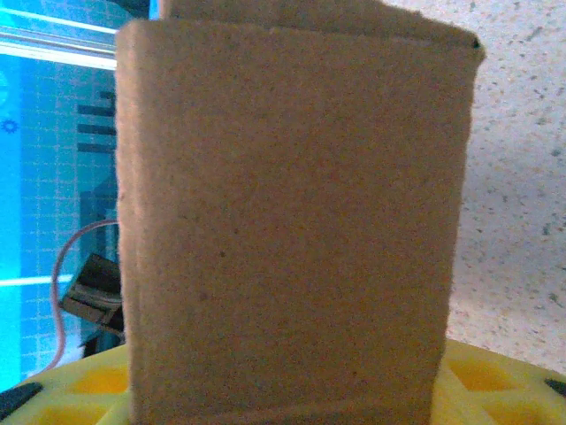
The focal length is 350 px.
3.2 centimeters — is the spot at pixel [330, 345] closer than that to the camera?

no

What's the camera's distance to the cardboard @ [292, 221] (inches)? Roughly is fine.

about 2 inches

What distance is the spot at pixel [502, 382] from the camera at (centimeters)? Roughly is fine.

about 7 centimeters

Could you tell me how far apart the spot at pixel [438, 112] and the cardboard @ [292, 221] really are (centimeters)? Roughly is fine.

about 3 centimeters

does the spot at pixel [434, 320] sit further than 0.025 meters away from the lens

yes

